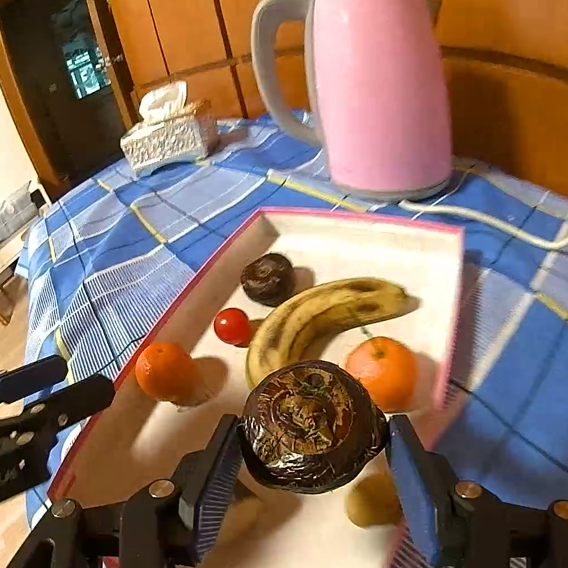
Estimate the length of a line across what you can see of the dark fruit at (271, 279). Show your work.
Real span ≈ 4.0 cm
Opposite edges: (247, 295), (292, 266)
Span in pixels = √((292 - 247)² + (295 - 266)²) = 54 px
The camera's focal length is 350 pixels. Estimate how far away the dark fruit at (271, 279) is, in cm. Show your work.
Distance = focal length × real span / span in pixels = 350 × 4.0 / 54 = 25.9 cm
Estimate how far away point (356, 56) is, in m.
0.23
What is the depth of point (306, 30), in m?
0.24
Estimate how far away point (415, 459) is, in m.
0.09
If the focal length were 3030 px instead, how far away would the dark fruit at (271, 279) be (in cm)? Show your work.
Distance = focal length × real span / span in pixels = 3030 × 4.0 / 54 = 224.4 cm
